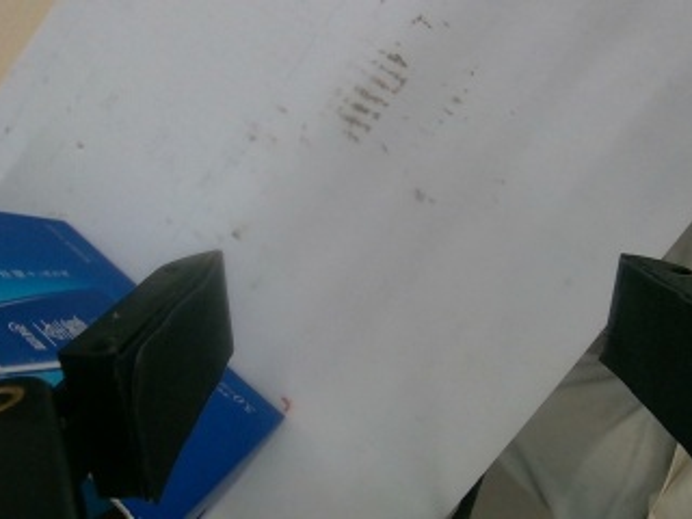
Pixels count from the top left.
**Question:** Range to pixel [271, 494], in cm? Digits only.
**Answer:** 36.3

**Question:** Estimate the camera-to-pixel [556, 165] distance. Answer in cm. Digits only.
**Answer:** 32.8

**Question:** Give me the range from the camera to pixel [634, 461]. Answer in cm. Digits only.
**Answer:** 41.8

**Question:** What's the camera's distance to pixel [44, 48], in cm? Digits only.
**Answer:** 40.3

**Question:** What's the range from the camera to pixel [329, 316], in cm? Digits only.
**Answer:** 35.6

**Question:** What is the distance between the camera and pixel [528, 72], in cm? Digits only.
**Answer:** 33.1

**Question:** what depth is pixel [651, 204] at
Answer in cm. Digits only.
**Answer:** 31.6

